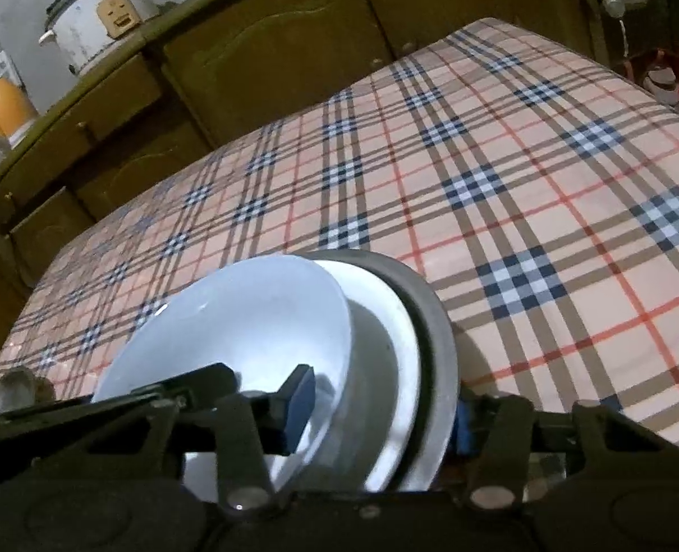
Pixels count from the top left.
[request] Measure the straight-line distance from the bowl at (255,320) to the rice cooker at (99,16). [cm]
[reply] 96.0 cm
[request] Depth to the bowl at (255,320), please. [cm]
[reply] 18.2 cm
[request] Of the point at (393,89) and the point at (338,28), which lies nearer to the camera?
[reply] The point at (393,89)
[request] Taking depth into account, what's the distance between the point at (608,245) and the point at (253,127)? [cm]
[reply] 68.8 cm
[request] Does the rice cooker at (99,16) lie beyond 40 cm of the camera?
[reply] Yes
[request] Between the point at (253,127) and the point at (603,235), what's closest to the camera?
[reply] The point at (603,235)
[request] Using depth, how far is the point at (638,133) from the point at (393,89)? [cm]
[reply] 32.3 cm
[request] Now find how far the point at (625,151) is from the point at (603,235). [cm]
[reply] 8.6 cm
